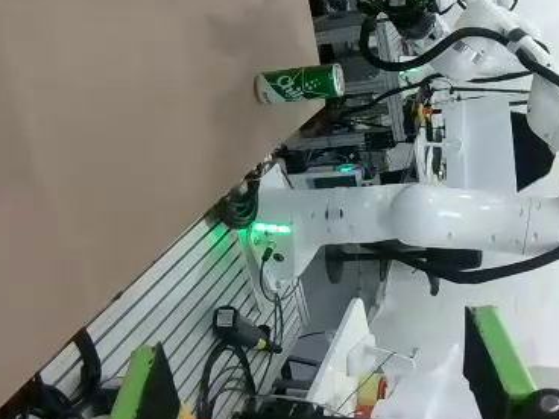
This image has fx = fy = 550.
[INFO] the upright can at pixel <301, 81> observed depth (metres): 0.815
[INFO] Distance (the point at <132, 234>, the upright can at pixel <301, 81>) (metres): 0.377
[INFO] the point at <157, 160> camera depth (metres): 0.618
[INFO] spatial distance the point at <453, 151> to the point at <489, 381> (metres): 2.986
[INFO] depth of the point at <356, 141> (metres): 2.756
